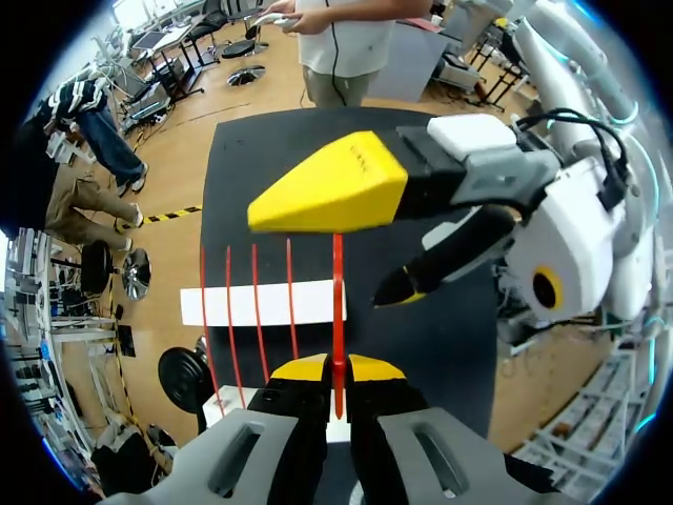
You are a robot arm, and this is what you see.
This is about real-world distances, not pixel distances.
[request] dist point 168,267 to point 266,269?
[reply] The straight-line distance between point 168,267 and point 266,269 is 47.4in.
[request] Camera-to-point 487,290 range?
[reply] Point 487,290 has a depth from the camera of 18.3in.
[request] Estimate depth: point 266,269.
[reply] The depth of point 266,269 is 16.9in.
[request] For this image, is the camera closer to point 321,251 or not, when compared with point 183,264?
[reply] Yep.
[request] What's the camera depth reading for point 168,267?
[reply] From where the picture was taken, point 168,267 is about 44.7in away.
